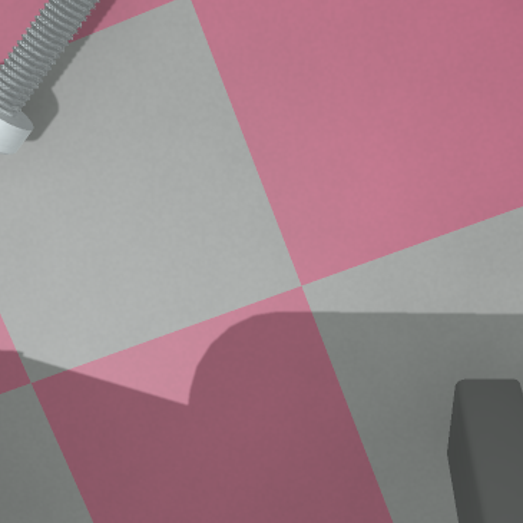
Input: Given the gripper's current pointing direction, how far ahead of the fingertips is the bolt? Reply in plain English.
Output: Only counting the approach direction, the bolt is forward of the fingertip plane by 2.4 centimeters.
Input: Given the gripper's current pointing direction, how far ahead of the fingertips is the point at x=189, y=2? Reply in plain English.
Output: Only counting the approach direction, the point at x=189, y=2 is forward of the fingertip plane by 3.3 centimeters.
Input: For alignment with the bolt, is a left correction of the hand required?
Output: yes
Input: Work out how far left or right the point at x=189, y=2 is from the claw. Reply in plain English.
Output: Relative to the jaws, the side-to-side position of the point at x=189, y=2 is 0.2 centimeters to the right.
